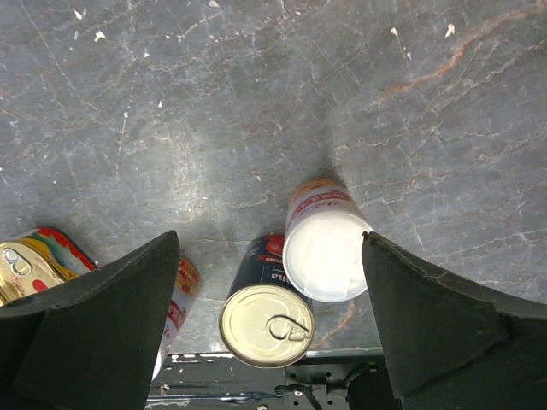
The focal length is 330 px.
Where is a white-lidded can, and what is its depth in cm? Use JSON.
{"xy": [326, 252], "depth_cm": 21.8}
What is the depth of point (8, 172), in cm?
35.0
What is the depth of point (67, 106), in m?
0.327
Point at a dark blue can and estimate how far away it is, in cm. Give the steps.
Location: (266, 324)
Edges: (241, 261), (286, 365)
Size in pixels = √((286 - 241)² + (365 - 261)²) = 113 px
True size ≈ 9.4 cm
Depth = focal length × true size / size in pixels = 330 × 9.4 / 113 = 27.5 cm
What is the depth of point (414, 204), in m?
0.330
